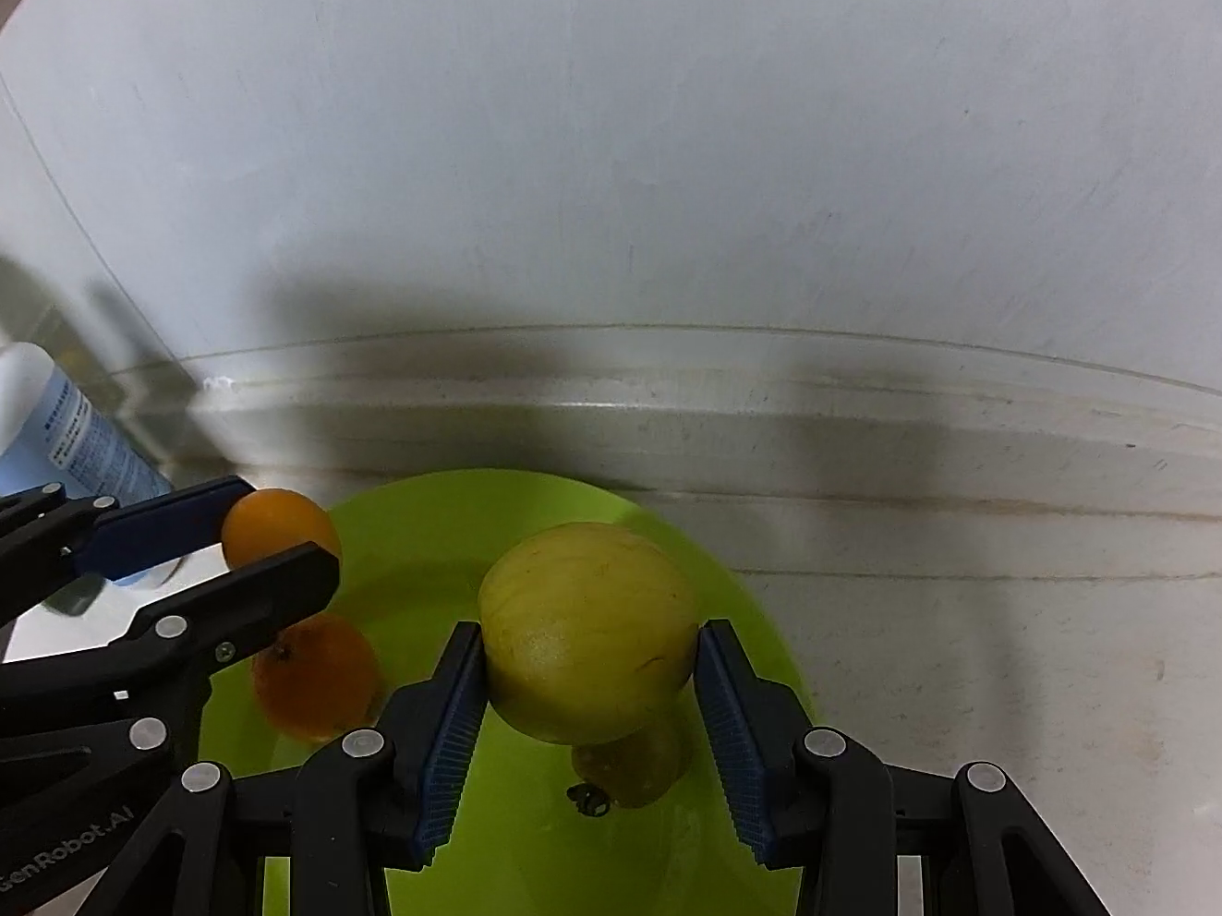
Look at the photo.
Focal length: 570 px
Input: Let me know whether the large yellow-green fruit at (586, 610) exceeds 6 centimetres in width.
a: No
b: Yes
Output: a: No
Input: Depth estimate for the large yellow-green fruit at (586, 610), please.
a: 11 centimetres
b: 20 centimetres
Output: a: 11 centimetres
